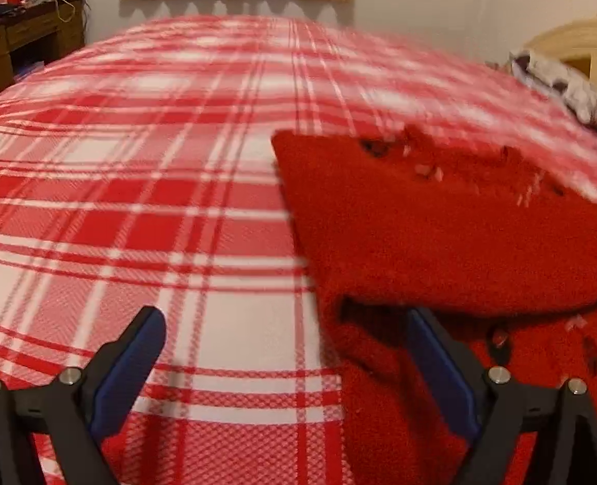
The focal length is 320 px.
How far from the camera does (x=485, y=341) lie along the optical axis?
12.9 centimetres

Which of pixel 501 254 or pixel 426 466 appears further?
pixel 501 254

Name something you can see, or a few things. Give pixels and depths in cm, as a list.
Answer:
- plaid bedspread (111, 190): 18.2 cm

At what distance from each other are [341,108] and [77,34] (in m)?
2.006

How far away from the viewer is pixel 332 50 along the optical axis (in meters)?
0.538

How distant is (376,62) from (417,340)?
57.4 centimetres

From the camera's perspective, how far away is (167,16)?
54.72 inches

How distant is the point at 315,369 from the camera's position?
0.122 meters

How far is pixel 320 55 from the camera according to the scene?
48.5cm

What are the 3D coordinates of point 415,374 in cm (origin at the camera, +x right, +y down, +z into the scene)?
(4.7, 5.3, 11.2)

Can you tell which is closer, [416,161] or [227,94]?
[416,161]

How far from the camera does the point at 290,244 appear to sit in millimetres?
170

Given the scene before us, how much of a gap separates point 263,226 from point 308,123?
0.454 feet

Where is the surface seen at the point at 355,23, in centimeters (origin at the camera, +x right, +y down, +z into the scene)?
(35.3, -126.4, 149.9)

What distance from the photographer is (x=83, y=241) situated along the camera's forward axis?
0.487ft

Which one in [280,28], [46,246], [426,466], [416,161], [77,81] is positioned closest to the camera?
[426,466]

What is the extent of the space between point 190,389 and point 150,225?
0.319 ft

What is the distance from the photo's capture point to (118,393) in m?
0.069
